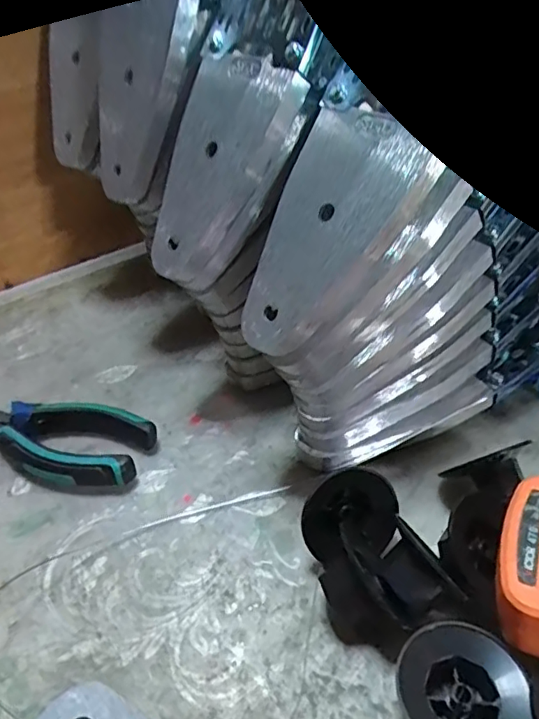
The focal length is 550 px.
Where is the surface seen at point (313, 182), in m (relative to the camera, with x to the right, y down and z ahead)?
(0.021, -0.084, 0.261)

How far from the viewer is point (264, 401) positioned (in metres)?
0.360

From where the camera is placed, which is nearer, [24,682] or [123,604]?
[24,682]

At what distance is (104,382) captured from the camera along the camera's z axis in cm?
38.4

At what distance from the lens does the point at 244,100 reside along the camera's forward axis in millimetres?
279

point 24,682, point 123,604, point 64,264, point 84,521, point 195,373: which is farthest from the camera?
point 64,264

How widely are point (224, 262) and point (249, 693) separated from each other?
8.07 inches

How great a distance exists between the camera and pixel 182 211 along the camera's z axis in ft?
0.967

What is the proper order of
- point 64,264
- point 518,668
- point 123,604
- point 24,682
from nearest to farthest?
point 518,668
point 24,682
point 123,604
point 64,264

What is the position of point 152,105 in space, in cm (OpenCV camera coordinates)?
(-6.7, -14.5, 31.5)

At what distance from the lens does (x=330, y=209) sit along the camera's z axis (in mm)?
250

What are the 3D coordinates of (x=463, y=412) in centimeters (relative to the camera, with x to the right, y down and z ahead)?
(11.5, 3.2, 32.8)

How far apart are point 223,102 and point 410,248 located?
0.128m

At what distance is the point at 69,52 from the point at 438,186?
285mm

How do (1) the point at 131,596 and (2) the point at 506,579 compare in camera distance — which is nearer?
(2) the point at 506,579

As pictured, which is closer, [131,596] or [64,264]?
[131,596]

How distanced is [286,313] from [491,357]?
0.144 meters

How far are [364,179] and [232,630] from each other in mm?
209

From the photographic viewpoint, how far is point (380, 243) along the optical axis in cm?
23.5

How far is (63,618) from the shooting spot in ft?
0.833

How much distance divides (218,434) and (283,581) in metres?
0.104

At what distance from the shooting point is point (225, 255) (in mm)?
298

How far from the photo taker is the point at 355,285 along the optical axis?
24.3 centimetres
